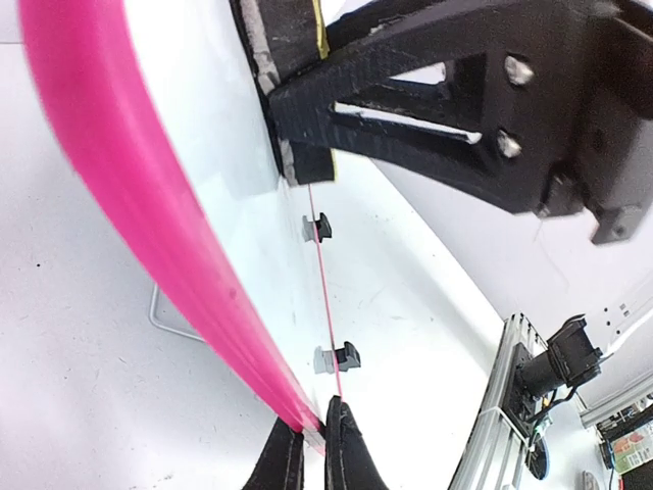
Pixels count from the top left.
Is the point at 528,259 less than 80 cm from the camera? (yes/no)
yes
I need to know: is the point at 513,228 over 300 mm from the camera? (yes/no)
yes
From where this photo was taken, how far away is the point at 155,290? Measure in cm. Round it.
24 cm
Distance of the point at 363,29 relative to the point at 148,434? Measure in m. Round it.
0.23 m
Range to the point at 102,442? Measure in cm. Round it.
15 cm
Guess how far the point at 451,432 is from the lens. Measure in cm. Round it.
32 cm
